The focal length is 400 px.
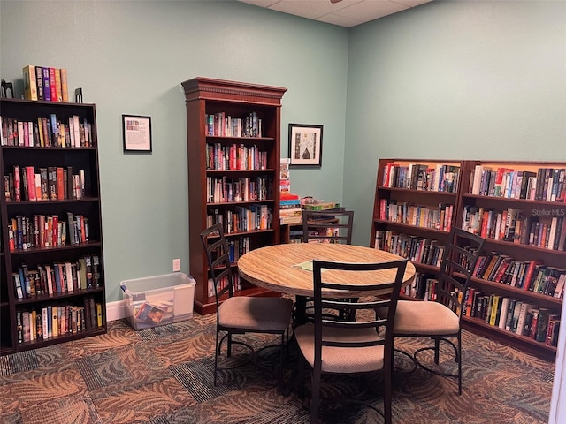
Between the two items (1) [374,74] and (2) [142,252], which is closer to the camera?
(2) [142,252]

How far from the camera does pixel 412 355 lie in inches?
119

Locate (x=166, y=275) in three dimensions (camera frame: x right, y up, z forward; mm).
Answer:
(-1105, -601, 3836)

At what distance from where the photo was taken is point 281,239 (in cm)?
423

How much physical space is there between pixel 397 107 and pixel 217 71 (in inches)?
75.1

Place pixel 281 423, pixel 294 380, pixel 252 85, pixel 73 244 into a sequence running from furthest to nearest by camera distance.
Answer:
pixel 252 85 → pixel 73 244 → pixel 294 380 → pixel 281 423

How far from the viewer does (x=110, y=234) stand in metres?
3.51

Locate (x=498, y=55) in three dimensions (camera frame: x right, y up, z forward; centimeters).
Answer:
(181, 132, 338)

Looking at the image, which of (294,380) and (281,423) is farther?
(294,380)

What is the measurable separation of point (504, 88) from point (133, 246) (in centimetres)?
348

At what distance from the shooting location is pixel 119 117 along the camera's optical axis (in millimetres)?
3445

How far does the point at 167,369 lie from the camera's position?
2789mm

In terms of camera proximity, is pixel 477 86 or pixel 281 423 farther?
pixel 477 86

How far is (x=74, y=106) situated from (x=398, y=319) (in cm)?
276

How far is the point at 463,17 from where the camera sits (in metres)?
3.62

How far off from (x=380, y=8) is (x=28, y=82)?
3250 millimetres

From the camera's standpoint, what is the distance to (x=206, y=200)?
3.67 metres

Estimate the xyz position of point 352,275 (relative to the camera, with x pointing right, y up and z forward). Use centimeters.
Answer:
(41, -37, 238)

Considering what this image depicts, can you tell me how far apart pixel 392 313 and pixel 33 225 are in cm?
263

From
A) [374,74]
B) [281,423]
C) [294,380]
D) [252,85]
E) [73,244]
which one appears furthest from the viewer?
[374,74]

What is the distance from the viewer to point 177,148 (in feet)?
12.3

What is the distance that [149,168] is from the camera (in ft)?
11.9

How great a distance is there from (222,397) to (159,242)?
68.6 inches
